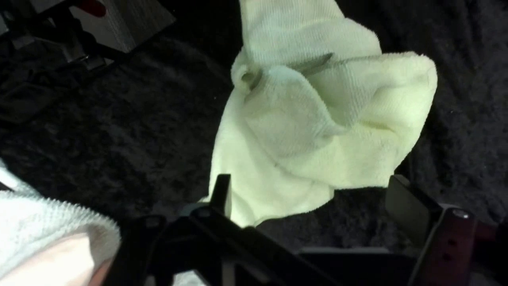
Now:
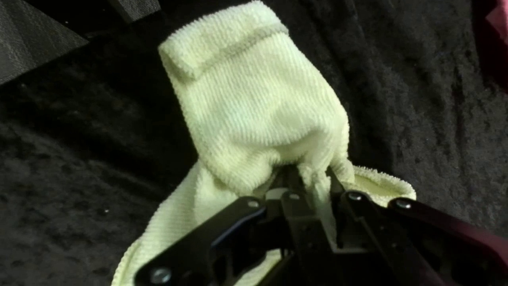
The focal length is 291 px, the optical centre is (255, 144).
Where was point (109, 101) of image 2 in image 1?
[221, 31]
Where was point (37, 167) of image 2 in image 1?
[184, 73]
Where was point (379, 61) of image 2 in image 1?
out of view
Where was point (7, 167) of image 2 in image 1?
[169, 74]
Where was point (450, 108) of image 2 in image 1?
[466, 18]
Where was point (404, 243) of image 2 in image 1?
on the gripper
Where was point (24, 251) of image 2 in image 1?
[177, 123]
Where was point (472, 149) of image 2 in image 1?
[490, 51]
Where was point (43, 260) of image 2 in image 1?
[187, 129]
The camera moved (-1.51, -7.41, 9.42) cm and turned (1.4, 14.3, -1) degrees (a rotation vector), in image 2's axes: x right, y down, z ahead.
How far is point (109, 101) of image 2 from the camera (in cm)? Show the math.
In image 1: (221, 31)
Lens distortion: small
Without the rotation = (221, 31) rotated by (-1.4, -14.3, 1) degrees = (146, 31)
Parallax in y = 31 - 101 = -70 px
Pixels from centre = 31 - 144 = -113 px
Depth = (focal length × move down - pixels from centre × move ahead) / parallax = (291 × (-7.41) - (-113) × 9.42) / (-70) = (-2156.31 - (-1064.46)) / (-70) = -1091.85 / (-70) = 15.6 cm
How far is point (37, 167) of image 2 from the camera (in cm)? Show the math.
In image 1: (184, 73)
Lens distortion: small
Without the rotation = (184, 73) rotated by (-1.4, -14.3, 1) degrees = (102, 72)
Parallax in y = 72 - 167 = -95 px
Pixels from centre = 72 - 144 = -72 px
Depth = (focal length × move down - pixels from centre × move ahead) / parallax = (291 × (-7.41) - (-72) × 9.42) / (-95) = (-2156.31 - (-678.24)) / (-95) = -1478.07 / (-95) = 15.6 cm
